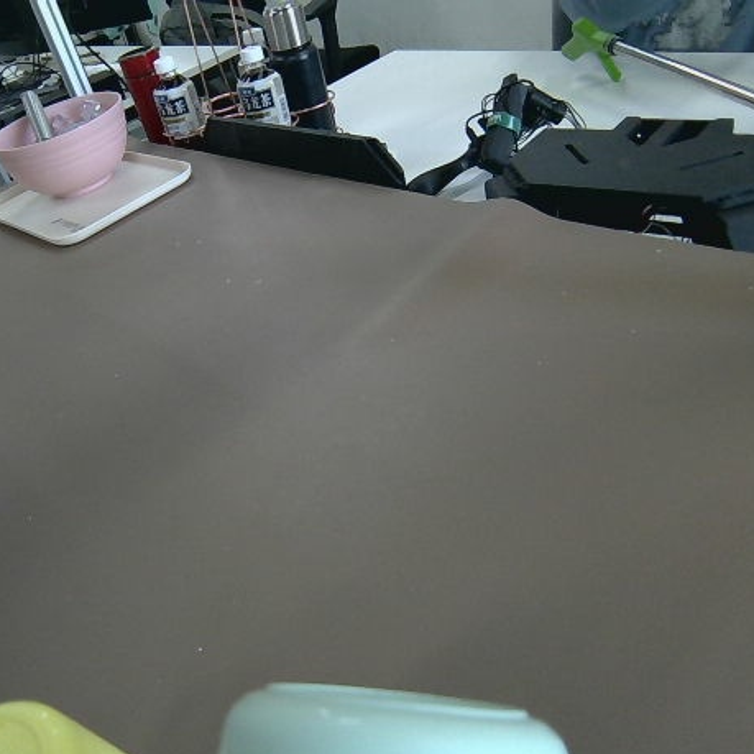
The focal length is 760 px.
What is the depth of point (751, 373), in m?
0.468
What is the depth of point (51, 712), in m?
0.212
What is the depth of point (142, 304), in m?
0.765
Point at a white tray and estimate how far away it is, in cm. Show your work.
Location: (59, 220)
Endpoints: (10, 224), (190, 172)
Apparent span = √((190 - 10)² + (224 - 172)²) = 187 px
Physical span ≈ 25.9 cm
Distance from the camera = focal length × physical span / apparent span = 760 × 25.9 / 187 = 105.3 cm
